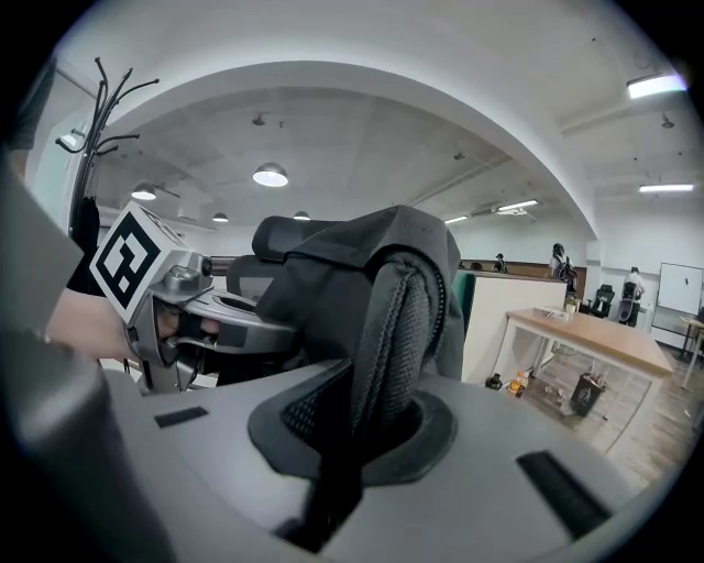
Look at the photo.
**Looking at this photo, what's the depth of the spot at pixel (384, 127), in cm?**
That's 231 cm.

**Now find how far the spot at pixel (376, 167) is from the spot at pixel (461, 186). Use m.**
Close to 2.26 m.

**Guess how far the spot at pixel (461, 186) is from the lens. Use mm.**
3585 mm from the camera.

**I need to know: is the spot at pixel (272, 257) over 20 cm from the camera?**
yes

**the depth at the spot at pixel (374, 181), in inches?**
It's 166 in away.

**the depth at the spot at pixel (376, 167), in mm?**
About 3565 mm from the camera.

